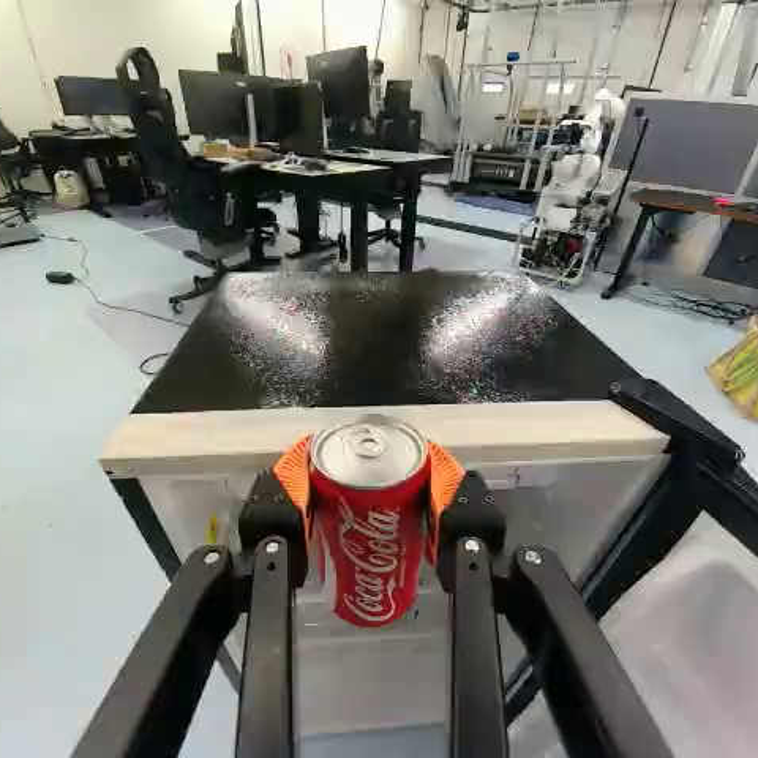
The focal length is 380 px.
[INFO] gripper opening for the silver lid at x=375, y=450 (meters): 0.05
